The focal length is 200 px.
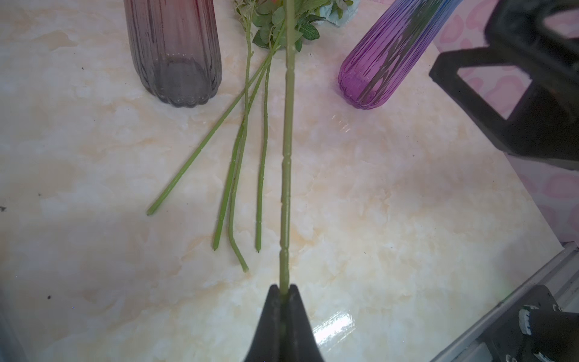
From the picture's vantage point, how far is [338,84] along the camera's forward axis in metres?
0.40

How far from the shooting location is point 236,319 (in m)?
0.21

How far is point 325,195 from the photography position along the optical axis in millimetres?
296

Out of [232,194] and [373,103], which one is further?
[373,103]

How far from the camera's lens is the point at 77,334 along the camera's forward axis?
171 millimetres

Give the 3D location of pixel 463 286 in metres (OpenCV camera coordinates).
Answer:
(0.285, 0.154, 0.316)

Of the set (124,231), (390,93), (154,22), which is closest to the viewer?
(154,22)

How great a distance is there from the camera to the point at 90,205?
0.20 metres

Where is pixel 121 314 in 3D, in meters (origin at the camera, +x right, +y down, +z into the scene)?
(-0.145, 0.113, 0.183)

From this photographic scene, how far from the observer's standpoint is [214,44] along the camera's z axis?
246 mm

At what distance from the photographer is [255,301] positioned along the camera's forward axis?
0.724 feet

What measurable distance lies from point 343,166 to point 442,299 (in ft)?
0.75

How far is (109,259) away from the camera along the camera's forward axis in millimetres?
195

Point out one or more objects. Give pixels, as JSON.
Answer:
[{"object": "long green artificial rose stem", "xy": [287, 150]}]

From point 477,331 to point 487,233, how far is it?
171 mm

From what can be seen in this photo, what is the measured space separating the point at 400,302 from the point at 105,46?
511mm

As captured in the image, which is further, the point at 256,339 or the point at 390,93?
the point at 390,93

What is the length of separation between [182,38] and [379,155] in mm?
328
